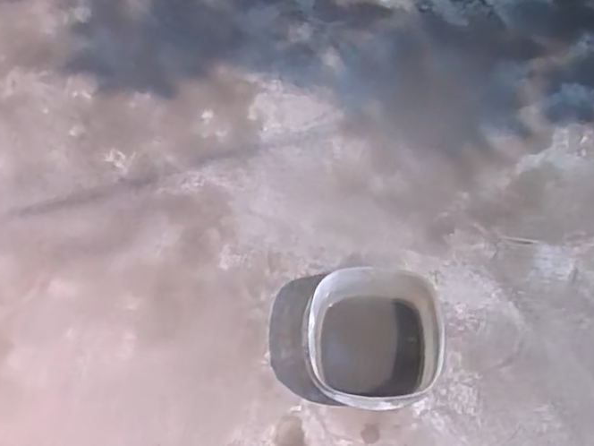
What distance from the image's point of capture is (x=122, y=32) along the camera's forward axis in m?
1.076

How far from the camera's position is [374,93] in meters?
1.001

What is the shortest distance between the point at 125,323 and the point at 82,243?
0.132 meters

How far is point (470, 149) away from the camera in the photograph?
0.944 m

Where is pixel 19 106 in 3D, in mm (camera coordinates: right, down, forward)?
(-415, -175, 1005)

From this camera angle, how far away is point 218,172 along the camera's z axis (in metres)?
0.950

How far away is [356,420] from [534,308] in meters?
0.274

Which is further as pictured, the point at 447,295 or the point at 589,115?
the point at 589,115

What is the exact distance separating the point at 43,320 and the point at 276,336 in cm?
30.4

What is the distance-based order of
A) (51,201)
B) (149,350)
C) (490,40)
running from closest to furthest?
(149,350) → (51,201) → (490,40)

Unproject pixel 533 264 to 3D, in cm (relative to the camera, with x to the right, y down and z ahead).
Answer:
(31.9, 5.6, 87.2)

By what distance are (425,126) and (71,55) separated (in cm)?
55.9

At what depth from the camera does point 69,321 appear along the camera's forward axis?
864mm

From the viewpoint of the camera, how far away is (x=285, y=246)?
90.2cm

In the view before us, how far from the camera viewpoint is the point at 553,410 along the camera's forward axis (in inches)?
31.13

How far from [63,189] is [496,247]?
61.3 centimetres

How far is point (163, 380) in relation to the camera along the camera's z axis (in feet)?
2.712

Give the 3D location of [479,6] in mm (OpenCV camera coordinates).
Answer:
(292, -346, 1041)

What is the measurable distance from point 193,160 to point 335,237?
0.239 metres

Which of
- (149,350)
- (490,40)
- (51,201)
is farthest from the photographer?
(490,40)

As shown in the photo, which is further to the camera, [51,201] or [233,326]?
[51,201]

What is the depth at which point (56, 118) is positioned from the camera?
1.008 metres
